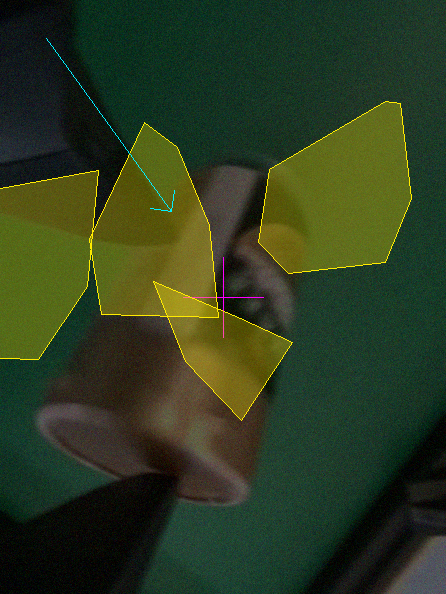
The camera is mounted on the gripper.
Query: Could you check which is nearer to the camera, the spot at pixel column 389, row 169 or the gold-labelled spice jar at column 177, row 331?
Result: the gold-labelled spice jar at column 177, row 331
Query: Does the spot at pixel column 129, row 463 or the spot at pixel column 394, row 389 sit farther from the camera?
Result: the spot at pixel column 394, row 389
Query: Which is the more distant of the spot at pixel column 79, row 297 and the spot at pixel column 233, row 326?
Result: the spot at pixel column 79, row 297
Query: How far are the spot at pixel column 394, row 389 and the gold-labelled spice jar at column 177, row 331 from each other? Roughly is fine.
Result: 14 cm
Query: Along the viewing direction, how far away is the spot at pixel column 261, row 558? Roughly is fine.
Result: 20 cm
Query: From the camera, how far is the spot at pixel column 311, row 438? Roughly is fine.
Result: 20 cm
